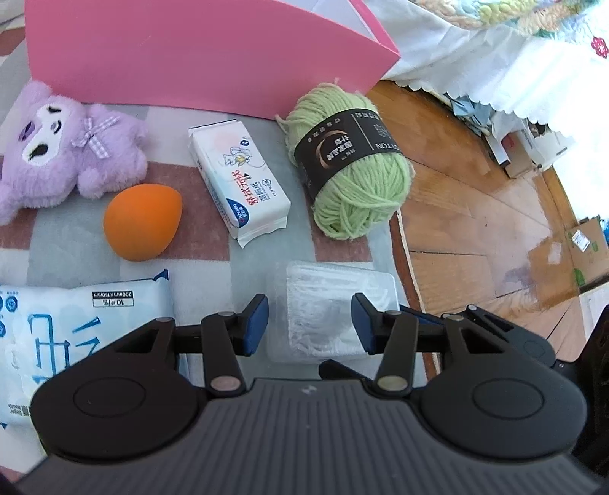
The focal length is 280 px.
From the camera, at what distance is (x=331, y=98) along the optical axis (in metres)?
0.192

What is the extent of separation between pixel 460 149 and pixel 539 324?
419 mm

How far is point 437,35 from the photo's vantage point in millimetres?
317

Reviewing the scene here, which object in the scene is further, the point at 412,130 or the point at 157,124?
the point at 412,130

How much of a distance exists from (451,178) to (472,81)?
0.868 ft

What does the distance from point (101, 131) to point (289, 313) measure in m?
0.153

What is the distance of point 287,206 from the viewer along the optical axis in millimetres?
186

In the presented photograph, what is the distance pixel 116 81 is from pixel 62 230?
112 mm

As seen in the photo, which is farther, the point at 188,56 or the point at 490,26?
the point at 490,26

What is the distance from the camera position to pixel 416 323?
9.0 centimetres

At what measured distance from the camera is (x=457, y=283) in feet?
0.998

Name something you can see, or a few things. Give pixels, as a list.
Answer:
- clear plastic box [335, 308]

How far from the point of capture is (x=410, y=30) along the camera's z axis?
31.7 cm

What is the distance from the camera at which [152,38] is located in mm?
129

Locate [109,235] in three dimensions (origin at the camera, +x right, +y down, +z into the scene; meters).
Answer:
(-0.103, -0.001, 0.123)

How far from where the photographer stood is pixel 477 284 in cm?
33.1

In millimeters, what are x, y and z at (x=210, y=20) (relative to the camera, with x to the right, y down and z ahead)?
(-60, -135, 132)

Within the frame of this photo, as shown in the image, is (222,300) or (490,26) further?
(490,26)
